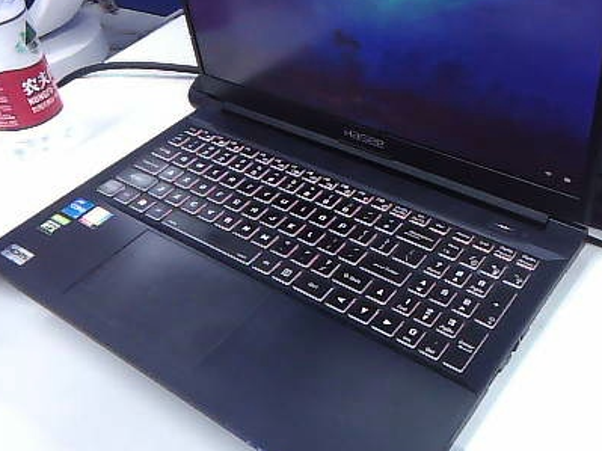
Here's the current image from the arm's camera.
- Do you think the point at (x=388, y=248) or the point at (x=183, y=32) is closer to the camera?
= point at (x=388, y=248)
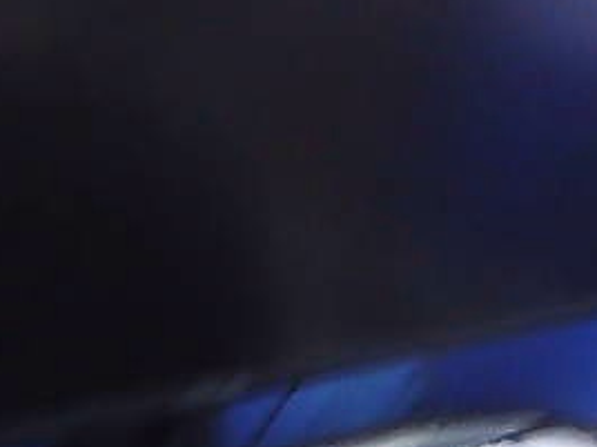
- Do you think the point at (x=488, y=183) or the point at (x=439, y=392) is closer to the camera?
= point at (x=488, y=183)
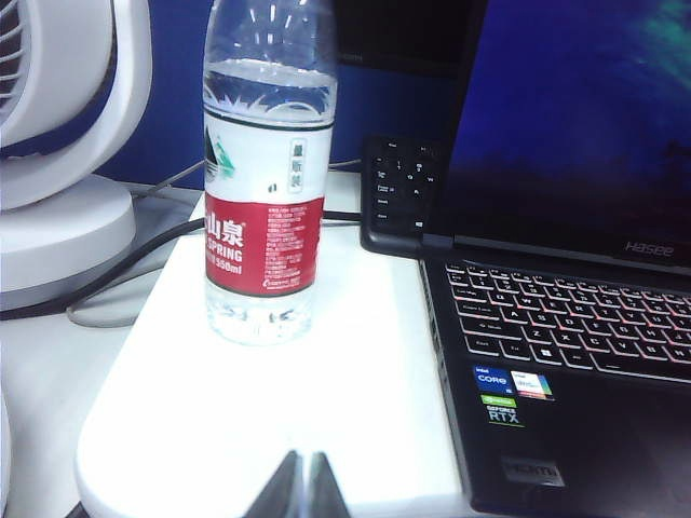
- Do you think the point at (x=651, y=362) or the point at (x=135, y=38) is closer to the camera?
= point at (x=651, y=362)
